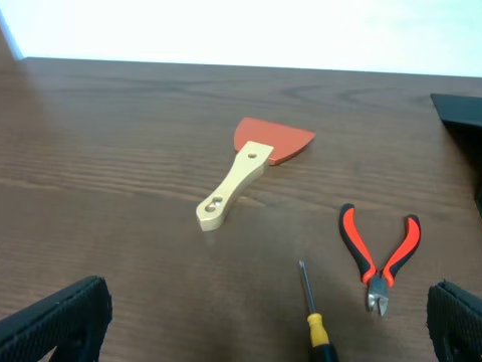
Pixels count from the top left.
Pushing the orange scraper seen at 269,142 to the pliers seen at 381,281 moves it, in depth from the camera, closer
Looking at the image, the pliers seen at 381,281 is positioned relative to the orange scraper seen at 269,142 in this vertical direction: down.
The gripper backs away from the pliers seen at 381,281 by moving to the left.
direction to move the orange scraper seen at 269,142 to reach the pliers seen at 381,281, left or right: right
